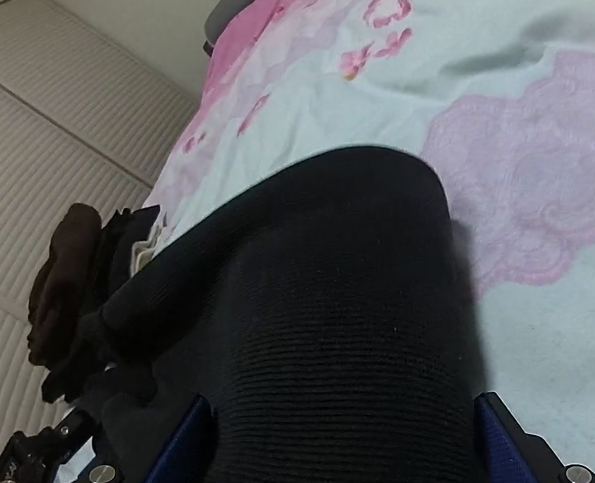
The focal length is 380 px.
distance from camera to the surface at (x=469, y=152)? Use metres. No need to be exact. ~0.17m
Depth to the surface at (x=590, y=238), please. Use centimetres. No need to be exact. ~10cm
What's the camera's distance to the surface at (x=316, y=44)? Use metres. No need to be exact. ~0.43m
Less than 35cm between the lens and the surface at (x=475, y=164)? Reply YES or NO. YES
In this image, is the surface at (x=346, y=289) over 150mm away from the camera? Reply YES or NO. NO
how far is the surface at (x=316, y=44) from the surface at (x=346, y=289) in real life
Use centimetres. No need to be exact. ~41cm
